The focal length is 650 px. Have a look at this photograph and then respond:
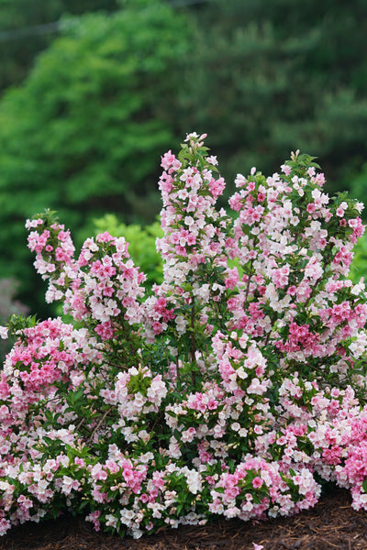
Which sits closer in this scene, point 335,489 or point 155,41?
point 335,489

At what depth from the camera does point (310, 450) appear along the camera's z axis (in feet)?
9.57

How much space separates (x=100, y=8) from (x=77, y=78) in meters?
6.74

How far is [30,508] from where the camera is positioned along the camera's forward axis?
302 centimetres

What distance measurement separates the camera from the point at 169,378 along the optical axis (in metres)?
3.36

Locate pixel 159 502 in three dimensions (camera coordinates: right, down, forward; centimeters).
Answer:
(-10, 98, 278)

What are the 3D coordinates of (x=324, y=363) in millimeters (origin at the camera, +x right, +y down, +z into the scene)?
(694, 437, 3186)

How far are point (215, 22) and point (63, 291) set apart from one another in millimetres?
14079

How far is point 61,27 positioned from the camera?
51.8ft

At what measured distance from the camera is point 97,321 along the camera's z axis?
9.95 ft

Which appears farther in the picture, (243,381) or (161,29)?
(161,29)

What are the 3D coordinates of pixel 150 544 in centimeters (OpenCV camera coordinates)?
(-14, 114, 273)

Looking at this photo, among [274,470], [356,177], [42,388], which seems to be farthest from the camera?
[356,177]

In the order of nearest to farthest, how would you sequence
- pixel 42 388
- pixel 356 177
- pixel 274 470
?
pixel 274 470
pixel 42 388
pixel 356 177

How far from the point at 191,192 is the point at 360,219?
774 millimetres

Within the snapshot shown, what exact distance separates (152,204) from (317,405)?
11.6m

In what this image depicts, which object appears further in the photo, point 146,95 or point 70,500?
point 146,95

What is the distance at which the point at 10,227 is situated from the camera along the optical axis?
49.6ft

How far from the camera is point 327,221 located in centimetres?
299

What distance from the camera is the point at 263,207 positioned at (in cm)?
320

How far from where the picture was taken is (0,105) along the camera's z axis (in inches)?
655

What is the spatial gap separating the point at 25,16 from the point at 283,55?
32.5 feet

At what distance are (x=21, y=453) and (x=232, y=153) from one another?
12434mm
